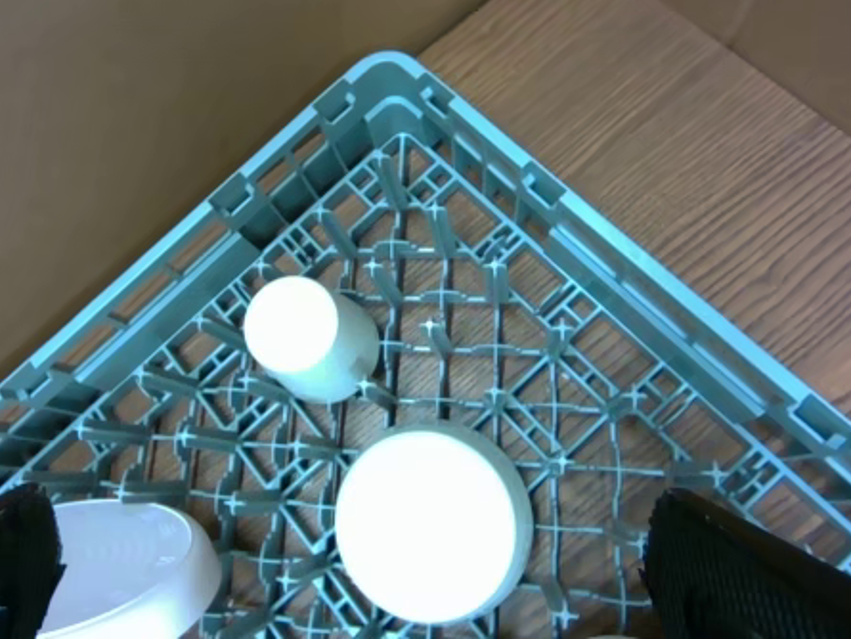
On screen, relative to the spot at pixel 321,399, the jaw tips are lower.
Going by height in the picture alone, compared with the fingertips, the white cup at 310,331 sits higher.
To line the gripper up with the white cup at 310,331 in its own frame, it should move 2.4 centimetres left and 9.8 centimetres down.
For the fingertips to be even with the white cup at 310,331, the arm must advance 24.4 centimetres.
